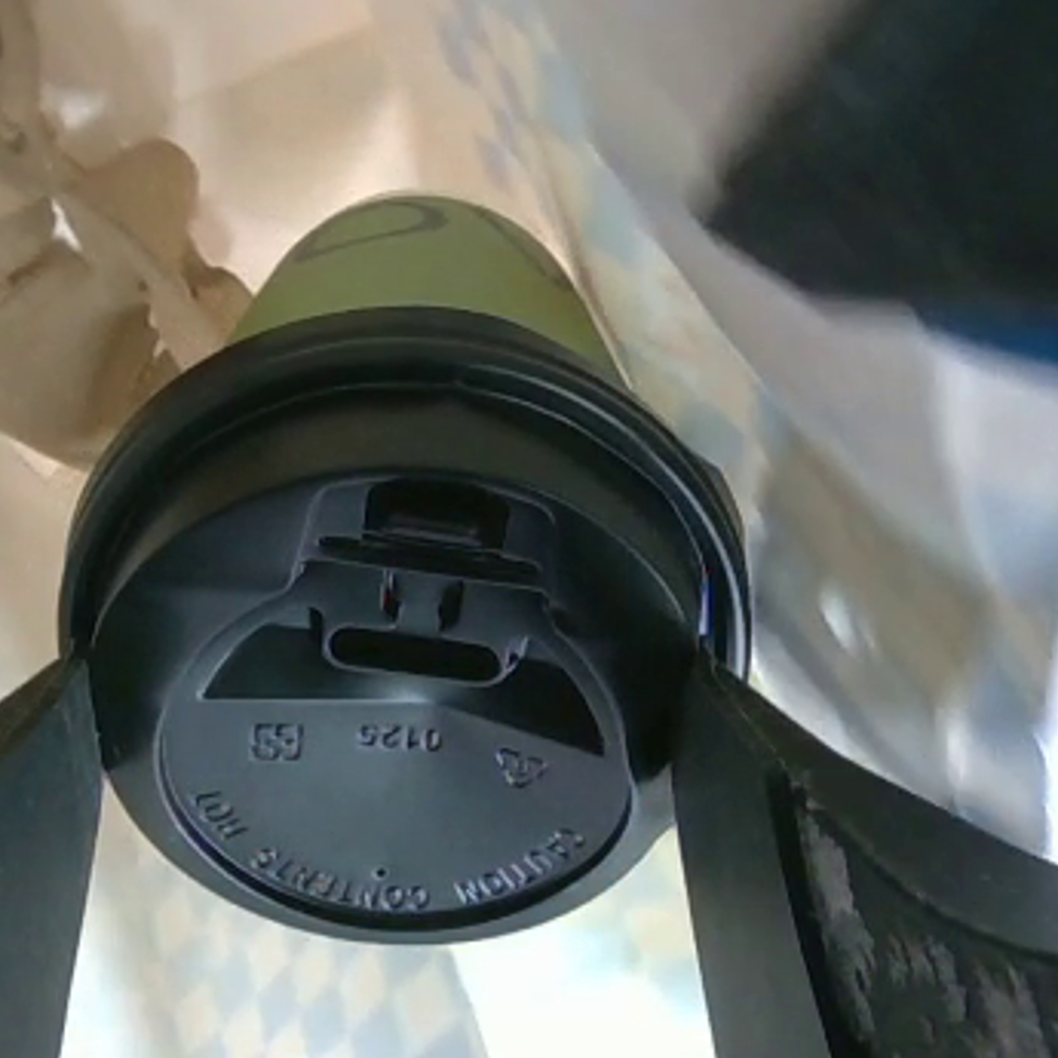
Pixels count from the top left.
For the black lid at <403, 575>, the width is 7.2 centimetres.
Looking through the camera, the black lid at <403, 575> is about 12.7 centimetres away.
